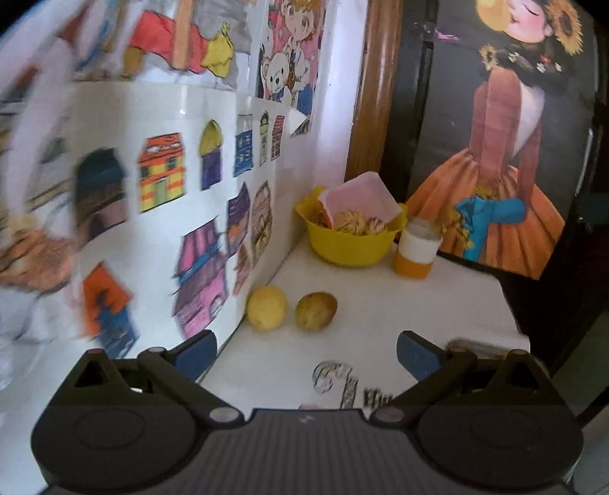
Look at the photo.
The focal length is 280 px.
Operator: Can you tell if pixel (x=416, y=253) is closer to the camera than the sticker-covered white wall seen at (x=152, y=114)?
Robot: no
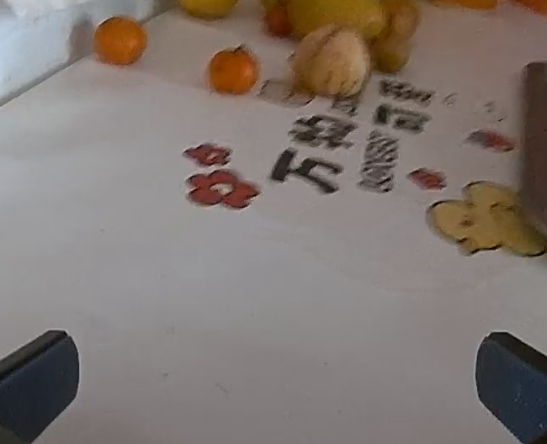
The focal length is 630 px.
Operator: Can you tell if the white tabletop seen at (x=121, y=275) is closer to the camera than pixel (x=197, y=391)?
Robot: no
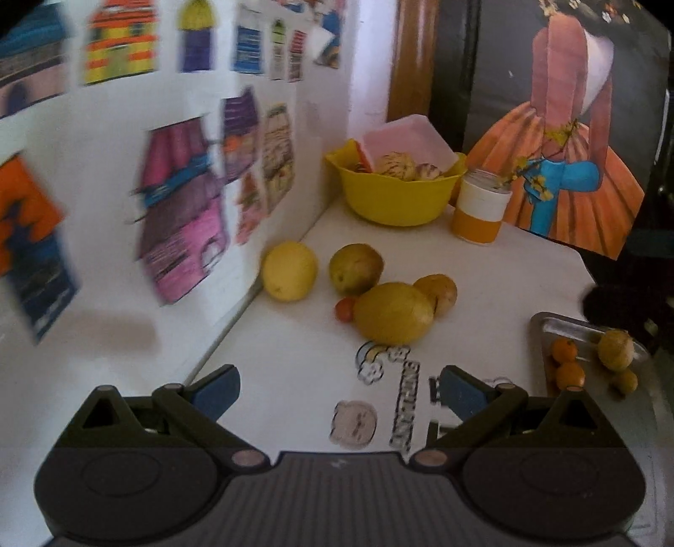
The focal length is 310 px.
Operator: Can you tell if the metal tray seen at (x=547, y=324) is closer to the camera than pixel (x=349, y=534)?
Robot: no
